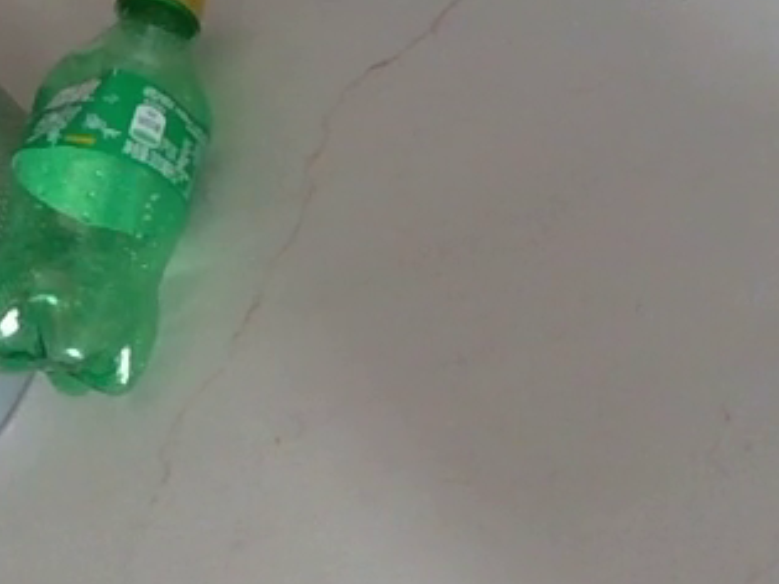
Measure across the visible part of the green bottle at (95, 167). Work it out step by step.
Actual size ≈ 6.0 cm
Edge pixels: (19, 144), (194, 199)
Apparent size = sqrt((194 - 19)^2 + (199 - 144)^2) = 183 px
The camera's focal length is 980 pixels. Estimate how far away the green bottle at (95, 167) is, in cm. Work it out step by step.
Distance from the camera = focal length * actual size / apparent size = 980 * 6.0 / 183 = 32.1 cm
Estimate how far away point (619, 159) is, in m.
0.286
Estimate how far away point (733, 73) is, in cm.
27.9
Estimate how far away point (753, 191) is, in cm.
26.3
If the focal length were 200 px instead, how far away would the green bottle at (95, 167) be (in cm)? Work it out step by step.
Distance from the camera = focal length * actual size / apparent size = 200 * 6.0 / 183 = 6.6 cm
